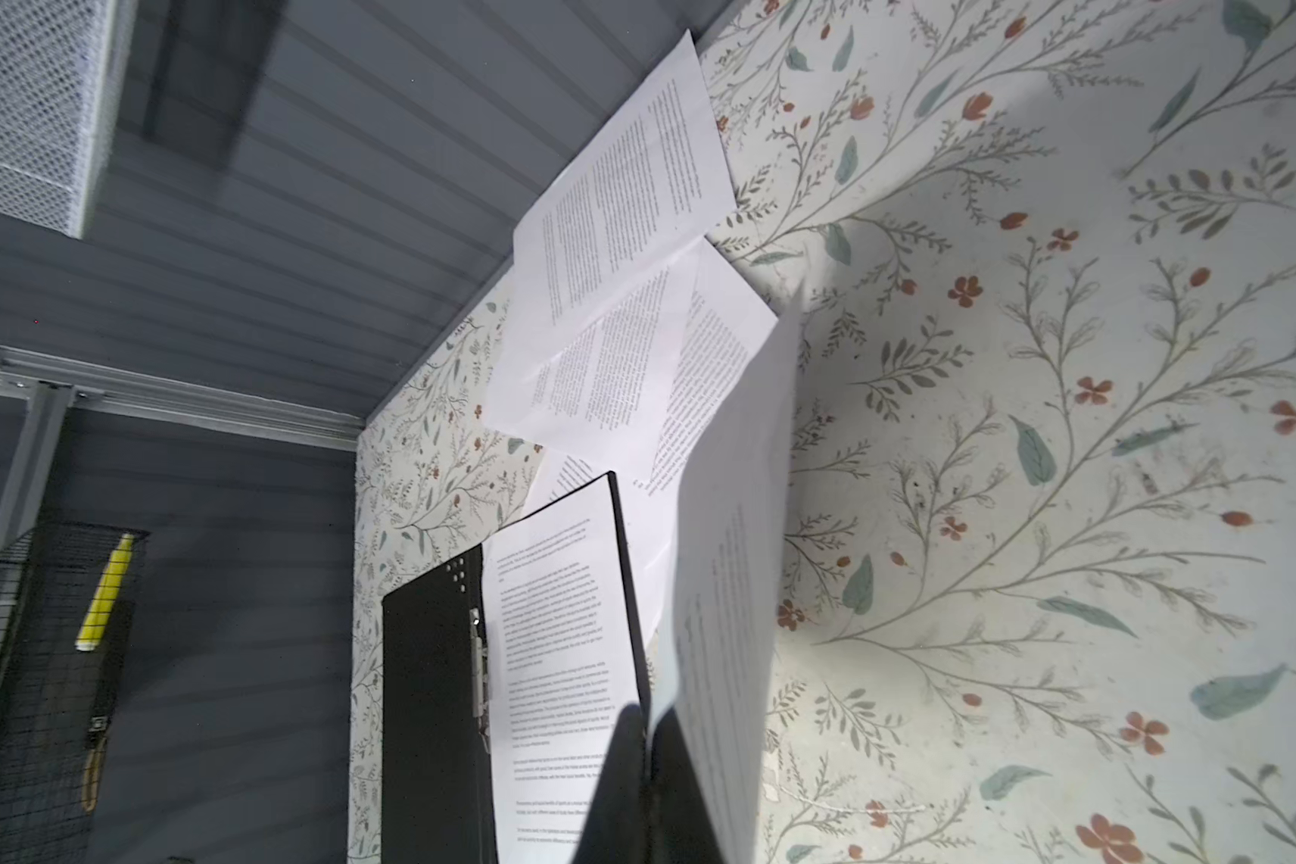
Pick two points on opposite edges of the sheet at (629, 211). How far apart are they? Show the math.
Actual size ≈ 33.6 cm
Endpoints: (501, 355), (714, 116)
Size in pixels = √((714 - 501)² + (355 - 116)²) = 320 px
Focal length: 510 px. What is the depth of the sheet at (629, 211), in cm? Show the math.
Distance from the camera = focal length × actual size / size in pixels = 510 × 33.6 / 320 = 53.5 cm
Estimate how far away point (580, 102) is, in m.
0.53
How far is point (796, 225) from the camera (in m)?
0.37
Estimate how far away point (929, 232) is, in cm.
30.5
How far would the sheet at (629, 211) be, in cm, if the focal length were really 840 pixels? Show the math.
Distance from the camera = focal length × actual size / size in pixels = 840 × 33.6 / 320 = 88.2 cm
